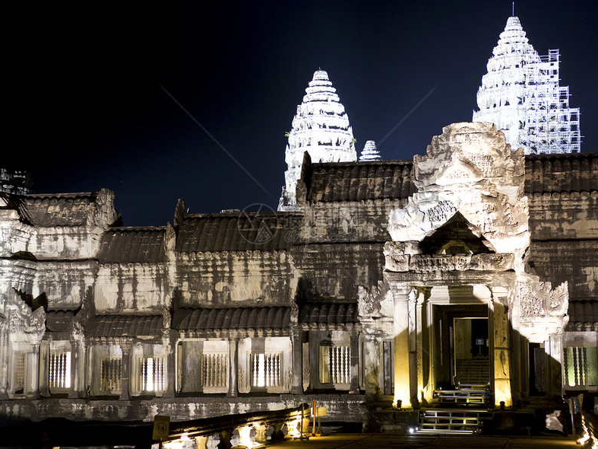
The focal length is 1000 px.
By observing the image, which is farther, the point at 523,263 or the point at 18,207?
the point at 18,207

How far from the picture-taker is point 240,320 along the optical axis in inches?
1414

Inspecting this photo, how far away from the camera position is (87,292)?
1496 inches

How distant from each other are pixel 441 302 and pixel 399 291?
3538 millimetres

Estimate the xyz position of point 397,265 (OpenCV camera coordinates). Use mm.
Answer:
(2767, 1147, 28124)

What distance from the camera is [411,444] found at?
913 inches

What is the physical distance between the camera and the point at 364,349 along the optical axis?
3331 centimetres

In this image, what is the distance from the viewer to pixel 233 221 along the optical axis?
38063 millimetres

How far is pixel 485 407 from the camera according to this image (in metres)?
27.7

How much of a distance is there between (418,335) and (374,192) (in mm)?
9221

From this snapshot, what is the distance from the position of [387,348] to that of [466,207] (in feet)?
17.8

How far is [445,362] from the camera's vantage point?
3262cm

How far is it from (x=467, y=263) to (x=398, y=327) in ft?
8.82

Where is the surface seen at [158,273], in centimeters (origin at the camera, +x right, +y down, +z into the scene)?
(-535, 186, 3791)

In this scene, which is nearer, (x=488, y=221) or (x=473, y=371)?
(x=488, y=221)

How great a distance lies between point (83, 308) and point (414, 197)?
1401cm

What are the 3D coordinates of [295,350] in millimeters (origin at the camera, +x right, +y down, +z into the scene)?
(-107, 4421, 35031)

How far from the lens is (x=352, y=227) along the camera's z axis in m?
36.4

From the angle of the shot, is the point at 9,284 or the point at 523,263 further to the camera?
the point at 9,284

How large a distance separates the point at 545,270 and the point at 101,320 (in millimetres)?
16326

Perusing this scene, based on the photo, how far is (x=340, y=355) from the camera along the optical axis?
35906 millimetres
